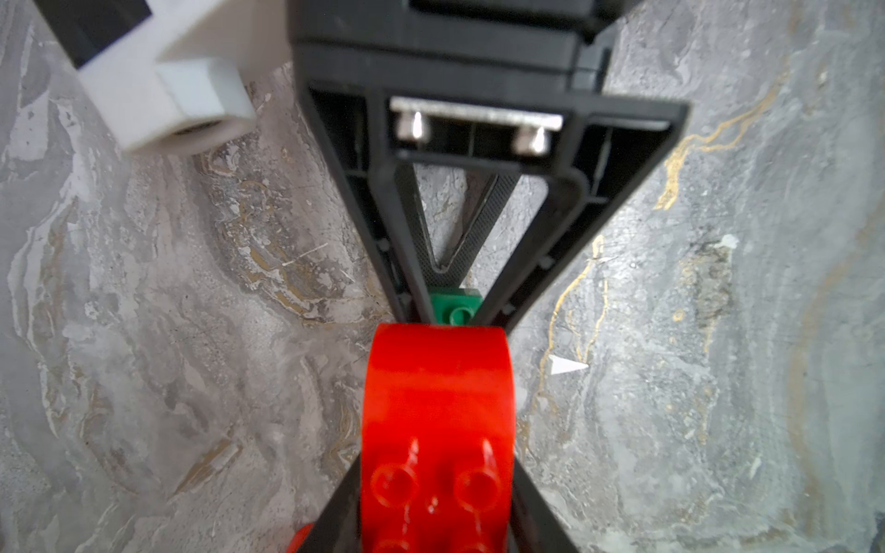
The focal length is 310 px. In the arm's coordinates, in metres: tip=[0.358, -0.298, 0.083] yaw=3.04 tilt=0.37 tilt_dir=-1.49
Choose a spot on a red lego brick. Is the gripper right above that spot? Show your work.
Red lego brick: pixel (438, 404)
Where the gripper would land: (434, 459)
Error right in the image ~ 0.003 m
Error up in the image ~ 0.027 m
Image right, in the arm's axes = (cos(yaw), sin(yaw)) = (cos(3.04), sin(3.04)) = (-0.995, 0.101)
Image up, in the arm's axes = (-sin(yaw), cos(yaw)) = (-0.101, -0.995)
Move = error right * image right + error up * image up = 0.003 * (-0.995, 0.101) + 0.027 * (-0.101, -0.995) = (-0.006, -0.027) m
Goal = tip + move = (0.358, -0.298) + (-0.006, -0.027) = (0.352, -0.325) m
Distance to move = sqrt((-0.006)**2 + (-0.027)**2) = 0.028 m
Lined up (within 0.02 m)? 0.028 >= 0.02, so no
